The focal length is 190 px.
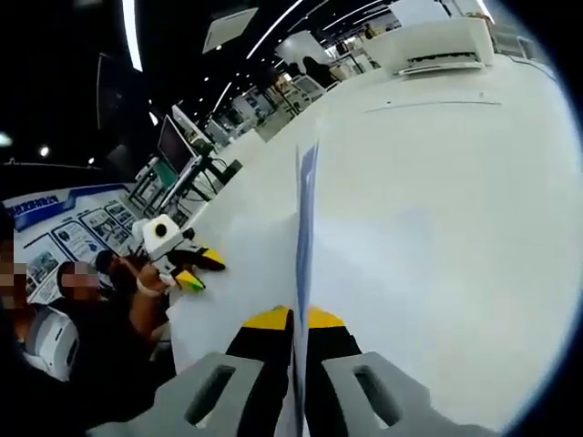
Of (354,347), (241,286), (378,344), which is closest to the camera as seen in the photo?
(354,347)

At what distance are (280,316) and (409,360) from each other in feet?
0.27

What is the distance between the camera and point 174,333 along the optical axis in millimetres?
240

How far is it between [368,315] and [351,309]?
1.5 cm

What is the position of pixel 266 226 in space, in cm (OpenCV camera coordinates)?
(-3.7, 0.8, 27.5)

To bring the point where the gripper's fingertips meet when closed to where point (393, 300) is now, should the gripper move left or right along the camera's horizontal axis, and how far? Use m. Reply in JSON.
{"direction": "right", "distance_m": 0.055}

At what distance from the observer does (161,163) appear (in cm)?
128.0

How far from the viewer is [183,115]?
8.807 feet

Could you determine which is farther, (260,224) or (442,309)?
(260,224)

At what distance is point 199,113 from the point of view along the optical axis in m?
4.25

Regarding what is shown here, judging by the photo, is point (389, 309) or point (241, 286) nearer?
point (389, 309)

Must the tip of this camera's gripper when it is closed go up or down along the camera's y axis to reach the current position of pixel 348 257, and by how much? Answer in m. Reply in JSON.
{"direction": "up", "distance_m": 0.025}

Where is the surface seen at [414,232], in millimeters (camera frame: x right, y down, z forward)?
(94, 9, 126)

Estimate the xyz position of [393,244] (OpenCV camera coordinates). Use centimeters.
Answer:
(7.8, 1.8, 13.4)

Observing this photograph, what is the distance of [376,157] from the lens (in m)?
0.22

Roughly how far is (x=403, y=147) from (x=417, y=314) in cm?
19.4

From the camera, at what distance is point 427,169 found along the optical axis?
15.2 cm

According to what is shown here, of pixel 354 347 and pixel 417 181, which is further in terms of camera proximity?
pixel 417 181

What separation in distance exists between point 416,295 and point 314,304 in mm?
79

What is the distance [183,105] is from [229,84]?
1.42 meters

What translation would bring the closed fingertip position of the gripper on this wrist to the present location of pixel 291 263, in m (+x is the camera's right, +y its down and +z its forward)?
(-0.011, -0.012, 0.065)

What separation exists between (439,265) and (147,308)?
0.50 metres

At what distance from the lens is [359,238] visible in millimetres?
160

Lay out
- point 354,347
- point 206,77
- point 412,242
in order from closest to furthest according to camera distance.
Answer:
point 354,347, point 412,242, point 206,77

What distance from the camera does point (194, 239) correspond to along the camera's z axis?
1.591 feet

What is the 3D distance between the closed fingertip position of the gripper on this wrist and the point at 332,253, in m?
0.05

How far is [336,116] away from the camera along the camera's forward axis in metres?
0.43
